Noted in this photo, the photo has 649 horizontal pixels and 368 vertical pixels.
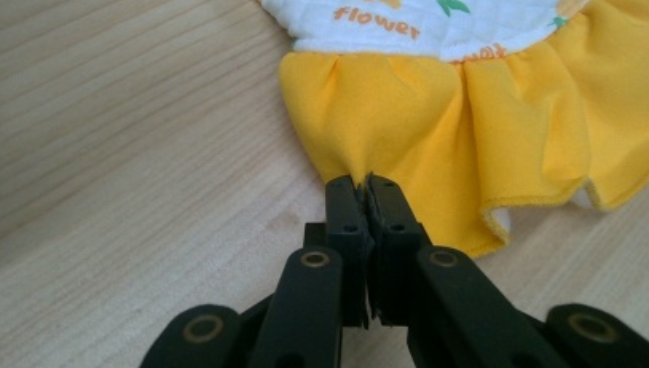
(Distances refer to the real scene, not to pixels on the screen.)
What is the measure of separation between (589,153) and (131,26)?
0.170 metres

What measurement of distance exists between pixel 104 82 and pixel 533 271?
0.544 feet

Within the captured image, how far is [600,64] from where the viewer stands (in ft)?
0.460

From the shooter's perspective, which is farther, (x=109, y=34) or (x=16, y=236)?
(x=109, y=34)

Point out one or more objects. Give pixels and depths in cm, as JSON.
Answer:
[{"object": "dress", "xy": [464, 129], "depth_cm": 11.3}]

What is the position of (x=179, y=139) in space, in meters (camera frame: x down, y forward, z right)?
(-0.016, 0.120, -0.051)

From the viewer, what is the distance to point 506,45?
13.4 centimetres

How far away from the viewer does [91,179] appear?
112mm

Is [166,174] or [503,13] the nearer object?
[166,174]

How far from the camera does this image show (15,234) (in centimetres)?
10.3

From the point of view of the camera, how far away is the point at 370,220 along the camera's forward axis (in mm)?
86

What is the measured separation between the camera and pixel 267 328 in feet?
0.167

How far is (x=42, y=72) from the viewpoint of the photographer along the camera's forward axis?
124 mm

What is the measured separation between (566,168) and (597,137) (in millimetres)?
34

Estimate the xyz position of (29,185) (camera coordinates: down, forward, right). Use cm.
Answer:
(0.0, 10.9, -9.4)

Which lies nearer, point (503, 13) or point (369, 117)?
point (369, 117)

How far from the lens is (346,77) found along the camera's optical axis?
0.108 m

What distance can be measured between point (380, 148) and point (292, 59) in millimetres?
43
